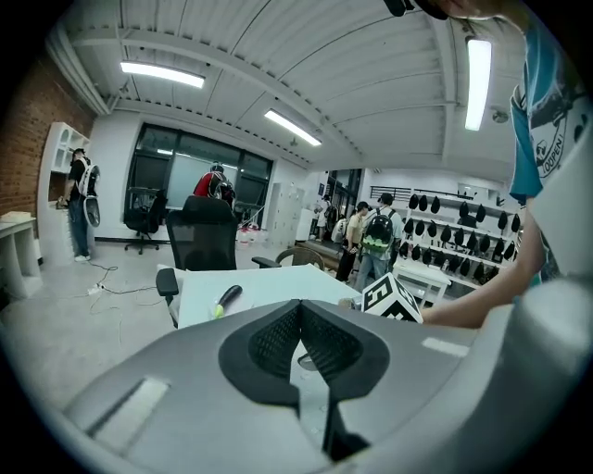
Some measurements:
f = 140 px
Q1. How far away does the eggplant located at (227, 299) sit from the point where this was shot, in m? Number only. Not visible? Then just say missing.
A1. 0.37

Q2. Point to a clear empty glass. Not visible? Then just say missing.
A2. missing

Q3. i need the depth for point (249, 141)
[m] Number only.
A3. 2.97

